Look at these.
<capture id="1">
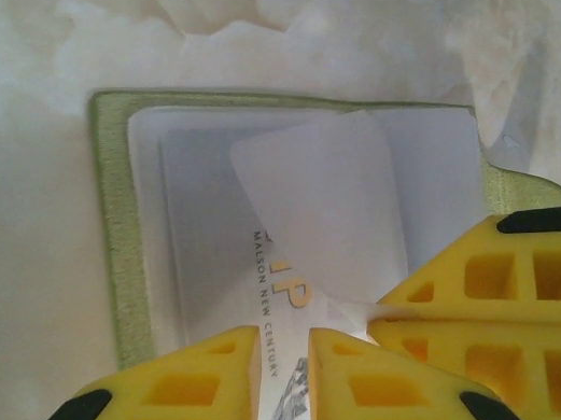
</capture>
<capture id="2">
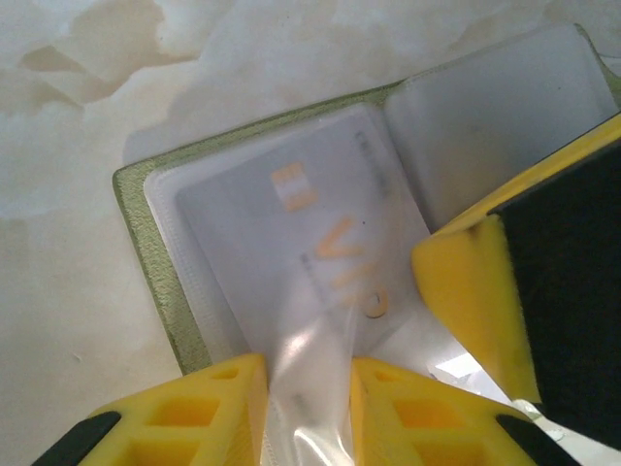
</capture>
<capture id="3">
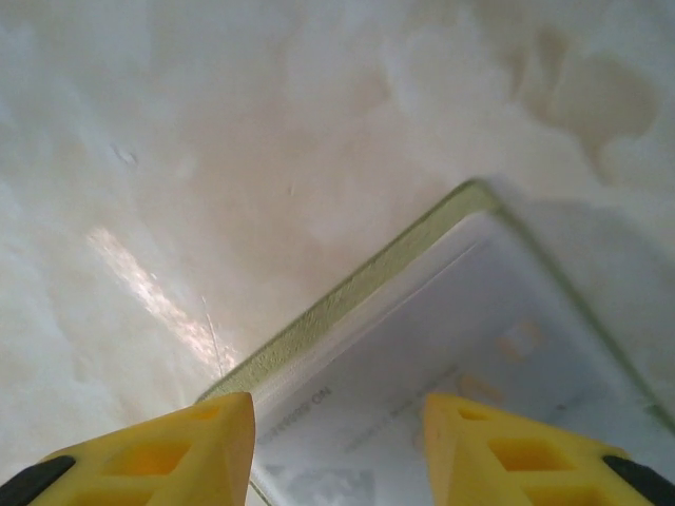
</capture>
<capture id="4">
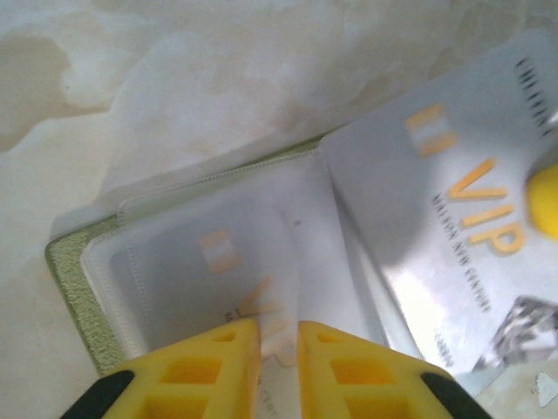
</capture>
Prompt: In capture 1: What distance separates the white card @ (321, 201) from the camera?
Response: 5.3 inches

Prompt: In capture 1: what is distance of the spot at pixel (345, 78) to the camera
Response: 5.7 inches

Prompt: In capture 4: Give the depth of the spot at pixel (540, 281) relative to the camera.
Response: 3.6 inches

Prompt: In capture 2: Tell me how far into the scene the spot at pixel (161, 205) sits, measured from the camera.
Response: 3.9 inches

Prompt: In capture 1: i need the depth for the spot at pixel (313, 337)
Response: 3.4 inches

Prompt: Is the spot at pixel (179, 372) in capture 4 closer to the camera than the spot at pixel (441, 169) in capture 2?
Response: yes

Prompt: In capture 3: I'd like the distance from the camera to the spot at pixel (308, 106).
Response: 4.5 inches

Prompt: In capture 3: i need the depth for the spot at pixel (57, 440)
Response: 4.9 inches

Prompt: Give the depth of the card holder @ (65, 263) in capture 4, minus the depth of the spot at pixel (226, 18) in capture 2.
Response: -0.9 inches

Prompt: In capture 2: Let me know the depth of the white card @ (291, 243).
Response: 3.9 inches

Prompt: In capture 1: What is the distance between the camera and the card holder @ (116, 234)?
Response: 4.0 inches

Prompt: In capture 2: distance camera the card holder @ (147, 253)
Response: 3.9 inches

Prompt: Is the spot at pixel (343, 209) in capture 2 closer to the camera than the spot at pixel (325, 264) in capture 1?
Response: yes

